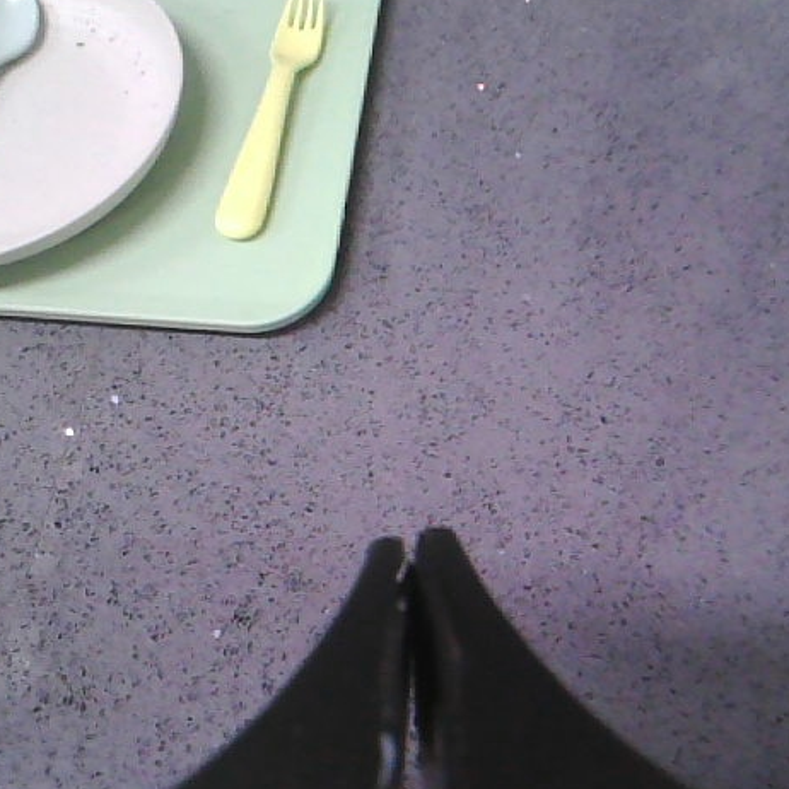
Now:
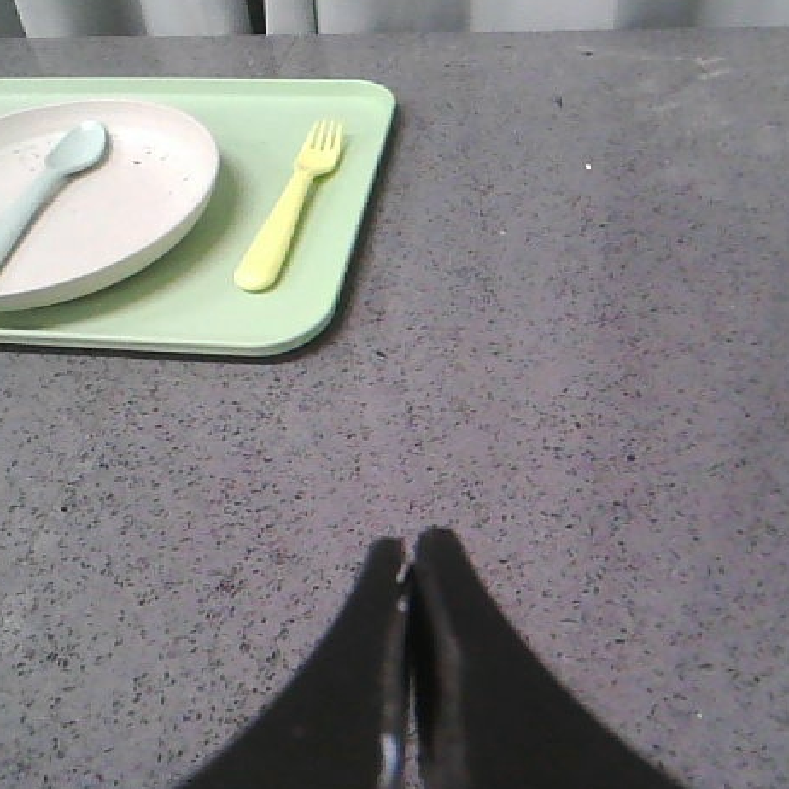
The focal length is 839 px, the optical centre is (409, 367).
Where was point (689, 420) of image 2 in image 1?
[721, 415]
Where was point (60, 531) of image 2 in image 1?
[57, 552]
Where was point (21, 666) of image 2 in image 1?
[37, 712]
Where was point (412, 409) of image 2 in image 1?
[425, 398]
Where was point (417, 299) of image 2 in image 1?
[424, 249]
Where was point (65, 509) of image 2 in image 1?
[59, 525]
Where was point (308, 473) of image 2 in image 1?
[318, 480]
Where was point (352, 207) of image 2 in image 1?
[343, 117]
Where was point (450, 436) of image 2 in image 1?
[467, 433]
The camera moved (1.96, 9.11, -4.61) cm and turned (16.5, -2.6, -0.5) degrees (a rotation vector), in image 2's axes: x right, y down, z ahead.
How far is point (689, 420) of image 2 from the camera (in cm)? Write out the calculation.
In image 1: (721, 415)
Lens distortion: small
Corrected for the turn = (721, 415) rotated by (-16.5, 2.6, 0.5) degrees = (785, 675)
Shift in y = 675 - 420 = 255 px
Pixels from centre = 675 - 367 = 308 px
Depth = (focal length * move down - pixels from centre * move ahead) / shift = (839 * 9.11 - 308 * (-4.61)) / 255 = (7643.29 - (-1419.88)) / 255 = 9063.17 / 255 = 35.5 cm
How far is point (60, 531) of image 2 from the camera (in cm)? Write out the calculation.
In image 1: (57, 552)
Lens distortion: small
Corrected for the turn = (57, 552) rotated by (-16.5, 2.6, 0.5) degrees = (61, 821)
Shift in y = 821 - 531 = 290 px
Pixels from centre = 821 - 367 = 454 px
Depth = (focal length * move down - pixels from centre * move ahead) / shift = (839 * 9.11 - 454 * (-4.61)) / 290 = (7643.29 - (-2092.94)) / 290 = 9736.23 / 290 = 33.6 cm
